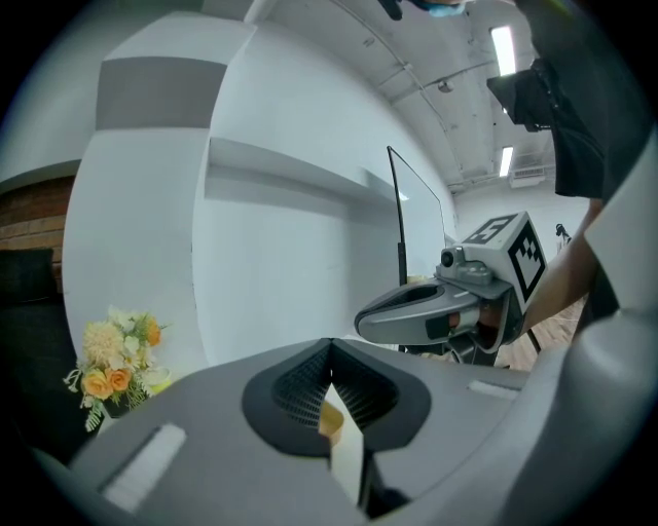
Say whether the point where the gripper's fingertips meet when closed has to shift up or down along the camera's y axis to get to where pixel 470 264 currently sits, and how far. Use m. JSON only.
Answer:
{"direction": "up", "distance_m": 0.052}

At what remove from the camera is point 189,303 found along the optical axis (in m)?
0.288

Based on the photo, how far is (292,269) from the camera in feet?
2.193

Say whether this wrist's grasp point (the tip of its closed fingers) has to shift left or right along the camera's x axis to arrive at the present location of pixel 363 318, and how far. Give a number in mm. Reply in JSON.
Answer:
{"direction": "right", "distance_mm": 21}

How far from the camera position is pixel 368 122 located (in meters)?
0.909

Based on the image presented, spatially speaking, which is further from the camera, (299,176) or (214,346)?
(299,176)

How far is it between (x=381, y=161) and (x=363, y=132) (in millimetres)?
241

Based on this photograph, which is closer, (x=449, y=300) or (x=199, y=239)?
(x=449, y=300)

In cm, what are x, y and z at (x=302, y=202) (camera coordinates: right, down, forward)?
(-12.7, -28.9, 71.2)

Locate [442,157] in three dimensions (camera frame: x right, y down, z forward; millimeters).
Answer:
(2190, -2038, 2262)

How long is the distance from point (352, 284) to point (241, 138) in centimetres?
85.8

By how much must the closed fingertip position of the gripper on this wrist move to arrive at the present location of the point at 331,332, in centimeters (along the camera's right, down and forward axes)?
(0.5, 32.1, 68.2)

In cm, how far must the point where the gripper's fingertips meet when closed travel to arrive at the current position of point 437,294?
9.3

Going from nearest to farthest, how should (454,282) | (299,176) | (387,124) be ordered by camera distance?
(454,282)
(299,176)
(387,124)

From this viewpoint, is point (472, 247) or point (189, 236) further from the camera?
point (189, 236)

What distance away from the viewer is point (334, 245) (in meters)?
0.831

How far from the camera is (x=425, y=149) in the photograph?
201.9 centimetres

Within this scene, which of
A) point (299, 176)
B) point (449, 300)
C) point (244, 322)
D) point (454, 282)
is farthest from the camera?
point (299, 176)

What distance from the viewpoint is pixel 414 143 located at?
65.40 inches

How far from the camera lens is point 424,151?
6.349 feet

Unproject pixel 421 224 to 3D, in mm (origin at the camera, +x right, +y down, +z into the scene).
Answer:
(607, -254, 925)

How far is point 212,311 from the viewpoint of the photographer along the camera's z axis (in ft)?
1.493

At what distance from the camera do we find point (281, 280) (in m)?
0.633

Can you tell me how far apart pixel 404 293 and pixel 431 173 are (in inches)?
111.63

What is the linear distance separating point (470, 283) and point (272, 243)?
2.054 ft

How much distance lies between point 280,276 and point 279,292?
0.065 m

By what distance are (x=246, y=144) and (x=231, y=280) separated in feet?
1.562
